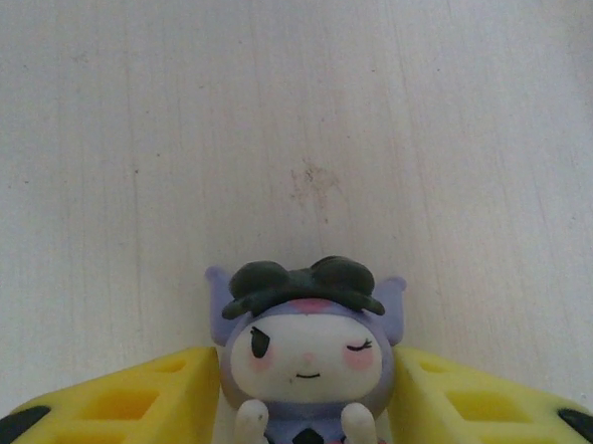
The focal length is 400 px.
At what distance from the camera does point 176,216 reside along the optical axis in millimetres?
107

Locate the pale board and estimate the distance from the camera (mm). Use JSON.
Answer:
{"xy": [300, 136], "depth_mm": 111}

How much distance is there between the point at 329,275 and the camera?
3.20 inches

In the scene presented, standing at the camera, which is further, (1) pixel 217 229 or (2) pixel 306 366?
(1) pixel 217 229

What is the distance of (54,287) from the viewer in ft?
0.341

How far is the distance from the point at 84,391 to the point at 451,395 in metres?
0.065

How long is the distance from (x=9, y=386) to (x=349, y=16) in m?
0.138

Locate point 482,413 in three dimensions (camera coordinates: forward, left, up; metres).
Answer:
(0.072, -0.034, -0.035)

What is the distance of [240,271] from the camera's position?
0.083 m

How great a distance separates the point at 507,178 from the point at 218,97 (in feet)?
0.276

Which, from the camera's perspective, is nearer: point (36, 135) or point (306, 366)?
point (306, 366)

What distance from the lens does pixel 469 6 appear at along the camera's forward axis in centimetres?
11.8

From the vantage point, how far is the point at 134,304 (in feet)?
0.339

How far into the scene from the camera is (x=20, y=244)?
0.106m

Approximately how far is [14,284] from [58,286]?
0.039 feet

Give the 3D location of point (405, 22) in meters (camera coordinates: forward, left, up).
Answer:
(0.117, -0.032, 0.059)

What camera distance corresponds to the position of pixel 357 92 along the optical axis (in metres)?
0.113
